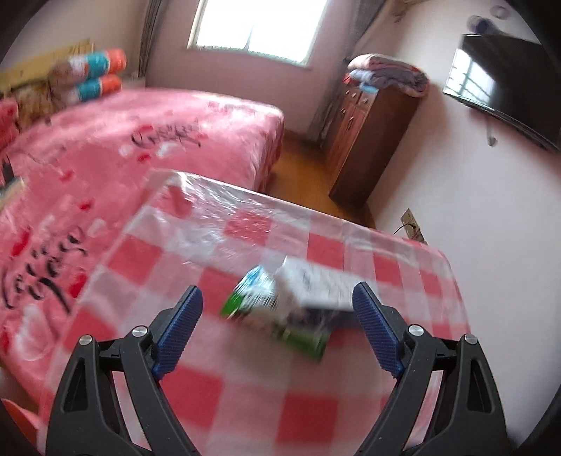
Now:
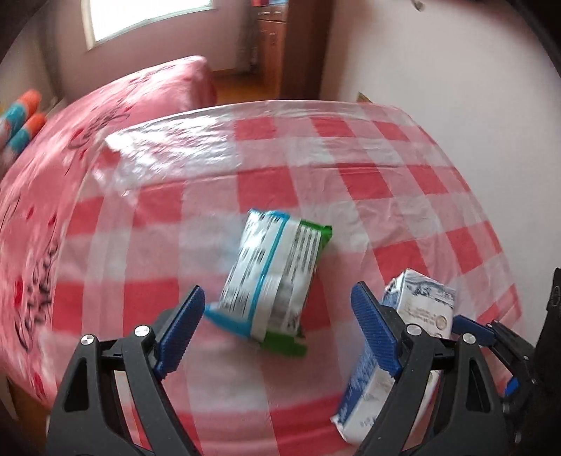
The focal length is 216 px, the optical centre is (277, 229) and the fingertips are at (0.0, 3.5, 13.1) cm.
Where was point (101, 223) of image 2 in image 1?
[153, 282]
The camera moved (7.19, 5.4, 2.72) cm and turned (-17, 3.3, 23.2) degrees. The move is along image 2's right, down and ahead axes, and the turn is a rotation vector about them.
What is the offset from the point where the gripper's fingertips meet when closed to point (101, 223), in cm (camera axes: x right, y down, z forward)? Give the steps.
Same point in image 1: (153, 282)
Lens distortion: too large to triangulate
Depth by eye ~ 18.0 cm
Right of the camera ~ -19.6 cm
Down from the camera ~ -0.6 cm
Offset = (right, down, depth) - fingertips = (-19.6, -0.6, 18.0) - (0.0, 3.5, 13.1) = (-19.6, -4.1, 4.9) cm
Between the fingers? no
